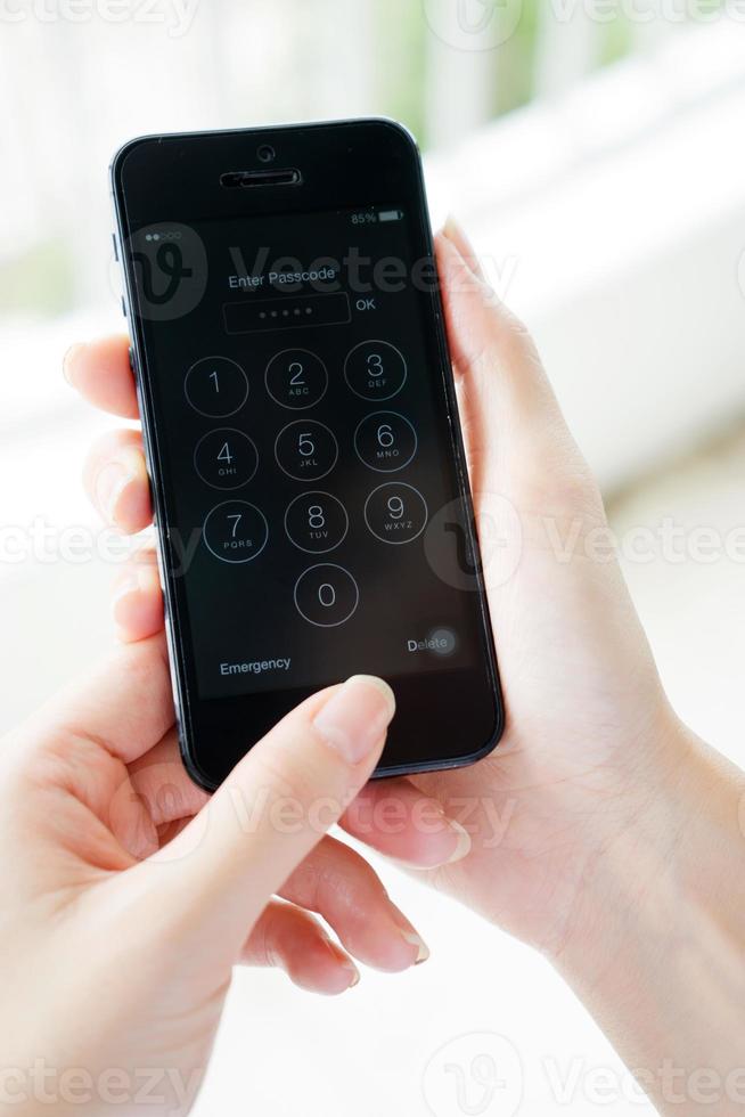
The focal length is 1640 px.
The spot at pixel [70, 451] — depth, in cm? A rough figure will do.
38 centimetres.
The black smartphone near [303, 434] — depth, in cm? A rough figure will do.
31 centimetres.
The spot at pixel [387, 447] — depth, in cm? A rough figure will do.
31 centimetres.
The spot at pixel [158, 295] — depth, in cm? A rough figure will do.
31 centimetres.
